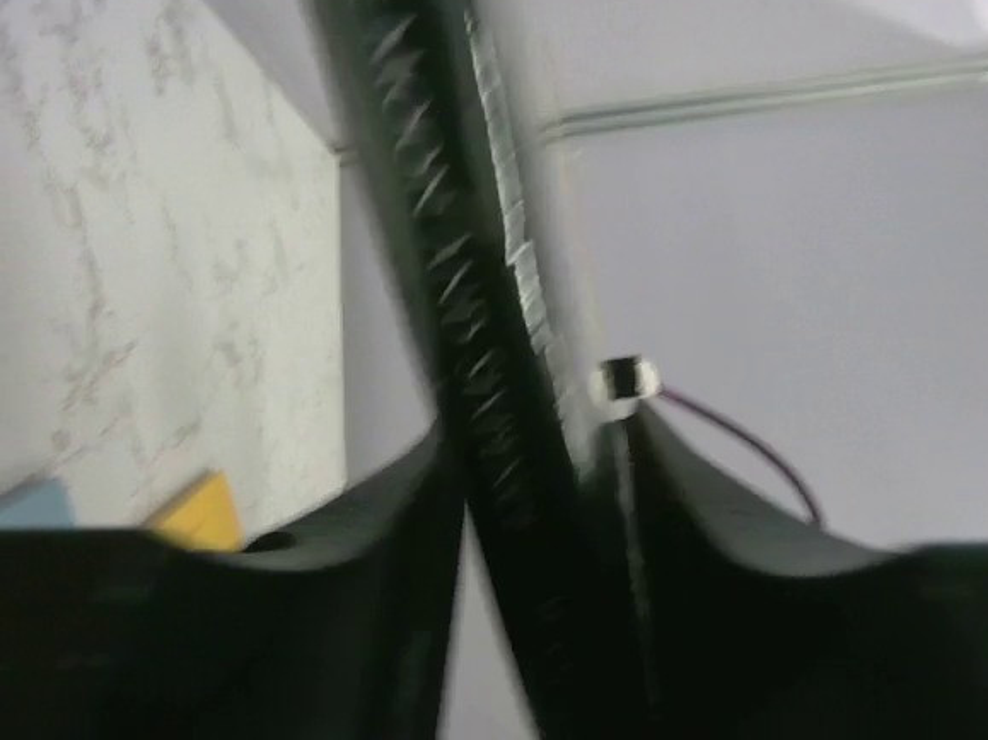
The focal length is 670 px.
The lateral shift required before the jaws line up with the pale blue book located at (x=40, y=505) is 0.285 metres left.
Projected onto the approach axis, the distance from the fingertips to the pale blue book located at (x=40, y=505) comes to 0.079 metres.
